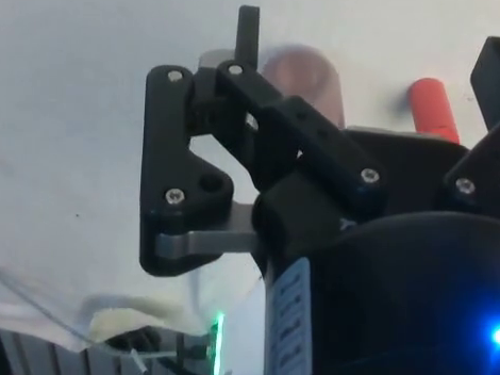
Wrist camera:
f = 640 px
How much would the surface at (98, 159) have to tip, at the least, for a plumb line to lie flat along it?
Around 90°.
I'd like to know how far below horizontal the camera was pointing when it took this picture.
Around 43°.
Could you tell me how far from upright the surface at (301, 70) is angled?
Around 40°.
